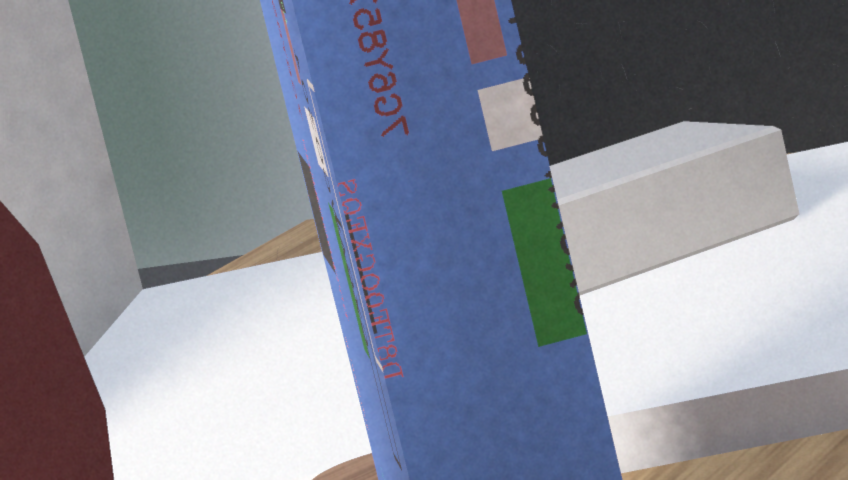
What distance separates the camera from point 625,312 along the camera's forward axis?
90.9 centimetres

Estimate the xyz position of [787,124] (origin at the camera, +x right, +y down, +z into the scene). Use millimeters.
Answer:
(145, -46, 1325)

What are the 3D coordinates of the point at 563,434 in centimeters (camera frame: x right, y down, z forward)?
(2.6, 3.6, 62.1)

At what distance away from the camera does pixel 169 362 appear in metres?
0.99

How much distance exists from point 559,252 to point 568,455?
0.127 ft

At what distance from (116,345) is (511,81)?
43.9 cm

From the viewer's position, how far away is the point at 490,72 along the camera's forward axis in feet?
2.00

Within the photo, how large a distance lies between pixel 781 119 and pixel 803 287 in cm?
44.4

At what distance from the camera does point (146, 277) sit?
630.0cm

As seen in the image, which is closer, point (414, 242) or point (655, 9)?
point (414, 242)

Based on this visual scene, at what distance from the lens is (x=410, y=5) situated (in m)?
0.60

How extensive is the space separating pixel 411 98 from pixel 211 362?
0.38 metres

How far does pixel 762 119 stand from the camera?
132.9 centimetres

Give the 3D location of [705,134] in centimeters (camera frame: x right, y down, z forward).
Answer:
(8.3, -3.1, 98.2)

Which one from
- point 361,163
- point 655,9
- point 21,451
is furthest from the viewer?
point 655,9

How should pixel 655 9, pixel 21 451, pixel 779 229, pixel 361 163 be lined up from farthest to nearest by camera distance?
pixel 655 9
pixel 779 229
pixel 361 163
pixel 21 451

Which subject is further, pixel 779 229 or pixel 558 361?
pixel 779 229

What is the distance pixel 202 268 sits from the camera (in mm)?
6254

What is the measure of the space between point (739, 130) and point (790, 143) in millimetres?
355

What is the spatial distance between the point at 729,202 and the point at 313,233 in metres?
0.29

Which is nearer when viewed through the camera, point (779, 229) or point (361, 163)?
point (361, 163)

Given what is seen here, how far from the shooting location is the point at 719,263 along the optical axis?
941mm

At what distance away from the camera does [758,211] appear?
3.173 feet
